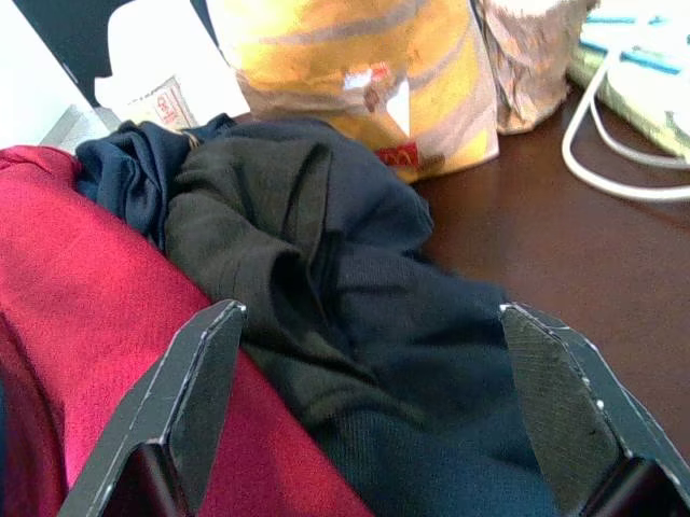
(1) Estimate the camera's range to the spot at pixel x=416, y=390. Reply in plain English.
Solution: 17.7cm or so.
(2) Which has more distance from the camera: the spot at pixel x=18, y=194 or the red garment @ x=85, y=280? Reply in plain English.
Solution: Farther: the spot at pixel x=18, y=194
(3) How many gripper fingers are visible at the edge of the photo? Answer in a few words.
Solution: Two gripper fingers
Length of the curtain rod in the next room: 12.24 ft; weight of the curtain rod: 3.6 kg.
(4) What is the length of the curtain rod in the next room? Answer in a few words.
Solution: 12.24 ft
(5) distance the spot at pixel x=602, y=134 and the red garment @ x=85, y=280
Reply in plain English.
Solution: I'd say 41.7cm.
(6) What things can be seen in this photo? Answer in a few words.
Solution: Clothes, paper bags, a cable, a table, gripper fingers
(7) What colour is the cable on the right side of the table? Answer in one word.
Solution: White
